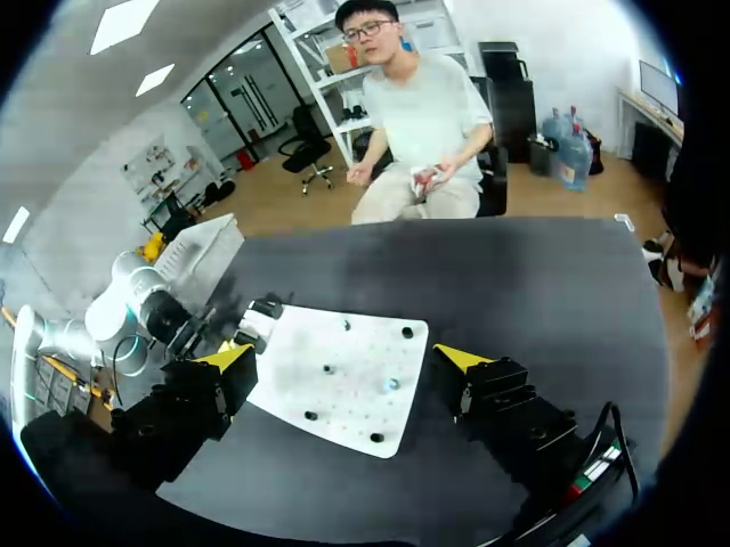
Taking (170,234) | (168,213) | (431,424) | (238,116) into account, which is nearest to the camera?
(431,424)

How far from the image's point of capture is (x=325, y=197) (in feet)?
7.22

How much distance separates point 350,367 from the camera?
10.33 inches

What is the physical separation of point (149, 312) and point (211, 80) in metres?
5.13

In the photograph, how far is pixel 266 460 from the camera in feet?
0.69

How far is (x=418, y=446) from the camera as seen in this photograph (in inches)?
7.12

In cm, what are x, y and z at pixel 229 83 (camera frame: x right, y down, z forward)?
(-223.0, -334.3, 305.2)

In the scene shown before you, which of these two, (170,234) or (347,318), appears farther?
(170,234)

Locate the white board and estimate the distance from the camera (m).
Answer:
(332,365), 0.273 m

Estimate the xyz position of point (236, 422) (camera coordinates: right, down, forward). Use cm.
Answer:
(-16.3, 22.3, 26.2)

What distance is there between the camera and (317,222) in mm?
1957

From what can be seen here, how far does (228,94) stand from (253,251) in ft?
15.32

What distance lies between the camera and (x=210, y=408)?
64 millimetres

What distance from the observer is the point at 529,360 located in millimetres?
188

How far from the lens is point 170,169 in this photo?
11.527 feet

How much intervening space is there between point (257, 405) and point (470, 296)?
30.9cm

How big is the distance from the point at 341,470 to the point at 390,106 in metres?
0.98

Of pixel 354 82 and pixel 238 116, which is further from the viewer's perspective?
pixel 238 116
